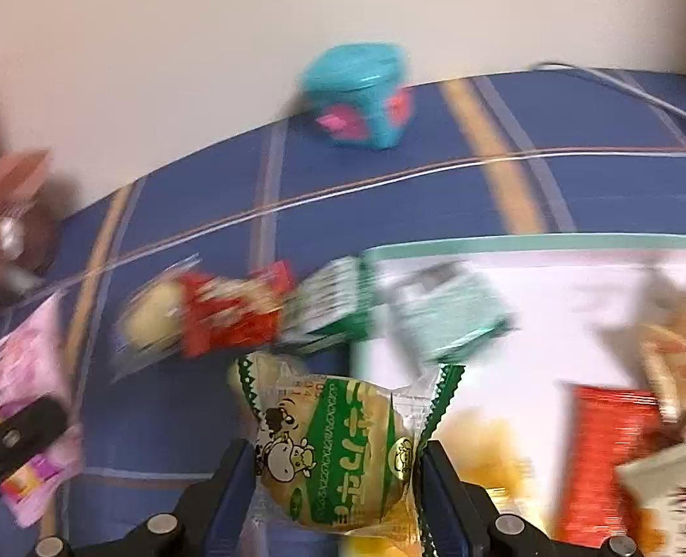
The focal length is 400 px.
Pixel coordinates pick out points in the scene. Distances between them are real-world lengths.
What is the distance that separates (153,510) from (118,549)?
0.741 feet

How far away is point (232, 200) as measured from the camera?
387 mm

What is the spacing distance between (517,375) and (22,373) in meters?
0.266

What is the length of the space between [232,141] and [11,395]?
396mm

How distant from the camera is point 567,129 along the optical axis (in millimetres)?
327

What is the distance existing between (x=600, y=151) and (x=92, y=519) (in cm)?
55.0

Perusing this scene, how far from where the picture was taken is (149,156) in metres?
0.469

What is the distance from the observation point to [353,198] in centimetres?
33.7

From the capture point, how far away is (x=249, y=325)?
25.8cm

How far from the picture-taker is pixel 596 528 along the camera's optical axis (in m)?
0.147

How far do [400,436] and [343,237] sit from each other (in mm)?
222

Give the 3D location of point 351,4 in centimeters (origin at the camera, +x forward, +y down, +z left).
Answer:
(34.8, -29.2, -1.1)

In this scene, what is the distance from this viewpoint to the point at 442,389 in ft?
0.383

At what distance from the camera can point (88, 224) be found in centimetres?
47.5

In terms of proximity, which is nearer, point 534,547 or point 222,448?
point 534,547

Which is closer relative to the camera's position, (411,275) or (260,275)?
(411,275)

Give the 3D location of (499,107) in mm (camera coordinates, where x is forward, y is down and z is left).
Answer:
(367, -184, -162)

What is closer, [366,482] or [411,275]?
[366,482]

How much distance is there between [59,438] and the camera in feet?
0.404

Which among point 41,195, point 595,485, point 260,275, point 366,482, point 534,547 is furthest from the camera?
point 41,195

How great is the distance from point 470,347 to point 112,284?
36.0cm

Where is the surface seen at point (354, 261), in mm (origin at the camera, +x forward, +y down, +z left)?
(227, -10, -6)

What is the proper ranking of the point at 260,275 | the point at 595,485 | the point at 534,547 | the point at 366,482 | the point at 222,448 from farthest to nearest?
1. the point at 260,275
2. the point at 222,448
3. the point at 595,485
4. the point at 366,482
5. the point at 534,547
